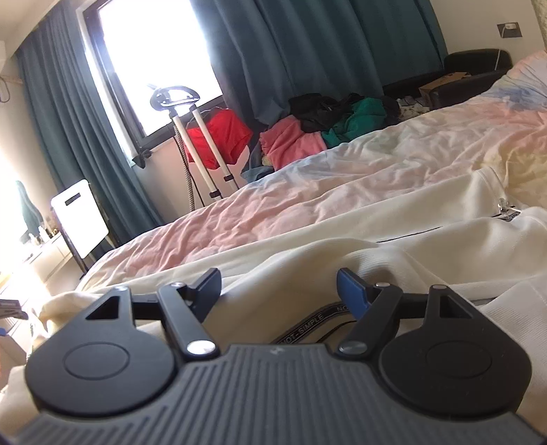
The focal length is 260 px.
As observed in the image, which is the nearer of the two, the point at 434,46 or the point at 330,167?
the point at 330,167

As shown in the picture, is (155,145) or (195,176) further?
(155,145)

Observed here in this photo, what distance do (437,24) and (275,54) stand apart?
1172 millimetres

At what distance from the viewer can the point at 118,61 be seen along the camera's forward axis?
135.4 cm

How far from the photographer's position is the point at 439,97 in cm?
79.5

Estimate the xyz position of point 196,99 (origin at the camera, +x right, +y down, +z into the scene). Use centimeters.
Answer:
(-38.1, -59.5, 114.0)

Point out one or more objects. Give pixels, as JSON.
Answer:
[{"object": "black lettered tape", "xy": [309, 326]}]

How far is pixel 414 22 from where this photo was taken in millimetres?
1128

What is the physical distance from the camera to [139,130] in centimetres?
156.1

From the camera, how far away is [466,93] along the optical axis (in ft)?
2.404

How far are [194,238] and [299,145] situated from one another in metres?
0.849

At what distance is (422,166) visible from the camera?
383mm

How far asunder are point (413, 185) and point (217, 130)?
3.194 feet

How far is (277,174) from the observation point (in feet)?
1.855

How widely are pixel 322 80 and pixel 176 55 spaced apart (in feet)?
3.149

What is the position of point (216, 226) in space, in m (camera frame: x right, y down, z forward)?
(-0.112, 0.009, 0.503)

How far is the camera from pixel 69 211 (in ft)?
3.400
